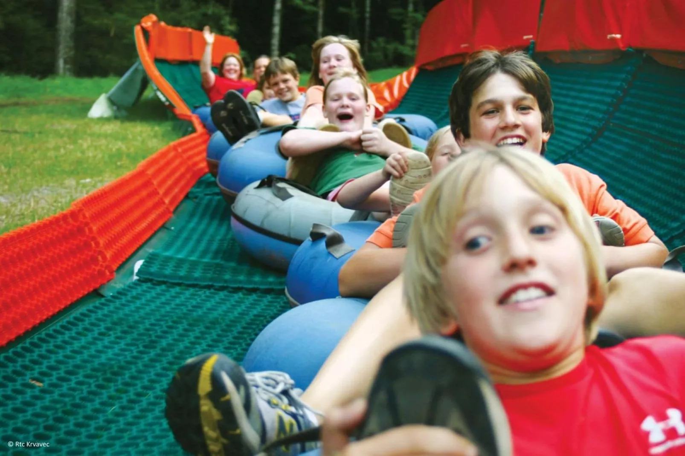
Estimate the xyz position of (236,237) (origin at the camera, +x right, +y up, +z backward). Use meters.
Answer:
(-0.60, -0.05, -4.08)

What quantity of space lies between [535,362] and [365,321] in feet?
2.43

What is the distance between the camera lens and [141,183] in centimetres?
476

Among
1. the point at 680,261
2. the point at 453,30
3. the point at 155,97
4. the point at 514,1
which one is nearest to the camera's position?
the point at 680,261

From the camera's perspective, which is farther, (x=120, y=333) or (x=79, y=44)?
(x=79, y=44)

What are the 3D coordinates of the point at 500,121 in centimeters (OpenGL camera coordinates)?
(46, 31, -212)

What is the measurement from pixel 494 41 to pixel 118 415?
6.00 m

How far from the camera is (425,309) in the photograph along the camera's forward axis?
1.21 metres

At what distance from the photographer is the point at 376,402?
875 millimetres

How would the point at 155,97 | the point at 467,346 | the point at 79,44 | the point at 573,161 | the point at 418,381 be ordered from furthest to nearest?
the point at 79,44, the point at 155,97, the point at 573,161, the point at 467,346, the point at 418,381

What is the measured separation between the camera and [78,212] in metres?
3.53

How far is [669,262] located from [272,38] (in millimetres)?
20344

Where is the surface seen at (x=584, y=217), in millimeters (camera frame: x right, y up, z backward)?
(385, 16, -1153)

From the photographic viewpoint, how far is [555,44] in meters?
5.72

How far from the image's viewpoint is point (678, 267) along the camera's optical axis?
205 cm

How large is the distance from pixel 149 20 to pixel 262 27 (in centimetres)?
1567

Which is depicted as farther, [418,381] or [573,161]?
[573,161]

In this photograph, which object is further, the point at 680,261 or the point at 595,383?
the point at 680,261

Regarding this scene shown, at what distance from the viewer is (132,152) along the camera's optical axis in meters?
7.45

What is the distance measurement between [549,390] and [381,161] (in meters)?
2.67

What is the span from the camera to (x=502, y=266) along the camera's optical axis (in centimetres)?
103

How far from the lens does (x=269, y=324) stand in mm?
2207

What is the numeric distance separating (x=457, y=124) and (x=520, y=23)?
4818mm
